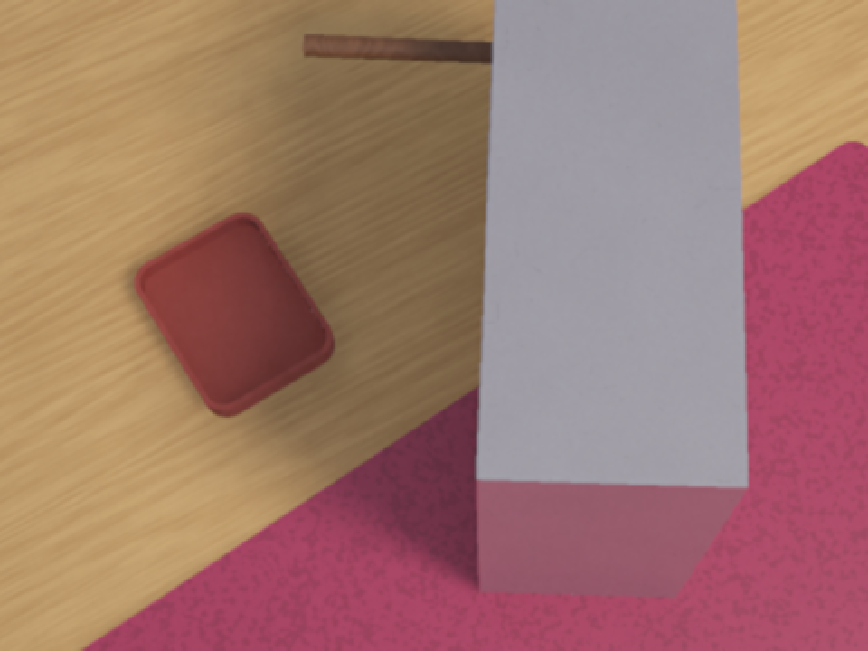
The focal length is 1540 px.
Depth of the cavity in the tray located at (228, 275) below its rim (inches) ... 0.3
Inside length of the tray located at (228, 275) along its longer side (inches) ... 2.7
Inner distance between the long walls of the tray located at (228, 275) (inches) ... 2.1
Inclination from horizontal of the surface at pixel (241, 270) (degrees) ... 0
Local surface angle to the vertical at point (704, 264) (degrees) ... 90
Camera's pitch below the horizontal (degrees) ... 70
